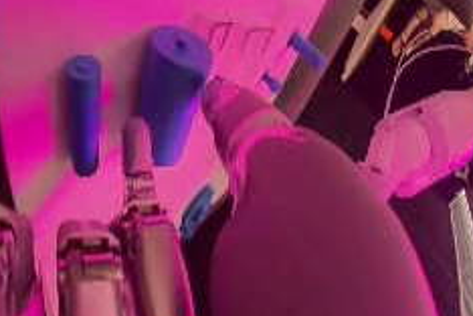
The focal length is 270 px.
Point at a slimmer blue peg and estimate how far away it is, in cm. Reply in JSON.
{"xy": [83, 112], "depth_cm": 10.4}
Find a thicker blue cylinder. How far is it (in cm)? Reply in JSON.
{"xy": [172, 92], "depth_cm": 13.1}
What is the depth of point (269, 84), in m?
0.28
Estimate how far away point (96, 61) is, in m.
0.10
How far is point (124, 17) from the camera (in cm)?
11.0
